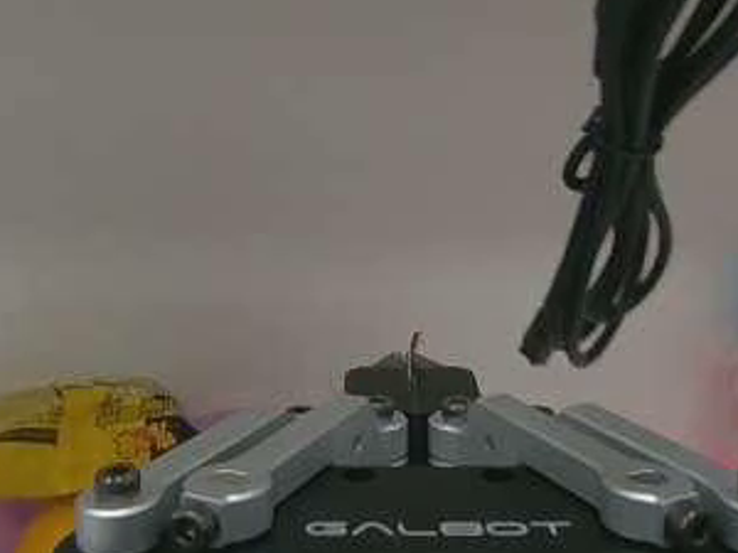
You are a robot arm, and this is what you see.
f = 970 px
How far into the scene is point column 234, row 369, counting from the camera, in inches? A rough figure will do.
19 inches
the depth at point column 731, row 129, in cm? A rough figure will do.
54 centimeters
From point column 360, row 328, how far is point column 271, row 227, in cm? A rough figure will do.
7 centimeters
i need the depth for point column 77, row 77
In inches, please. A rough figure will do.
17 inches
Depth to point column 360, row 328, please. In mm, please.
500 millimeters
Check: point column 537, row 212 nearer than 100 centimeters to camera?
Yep
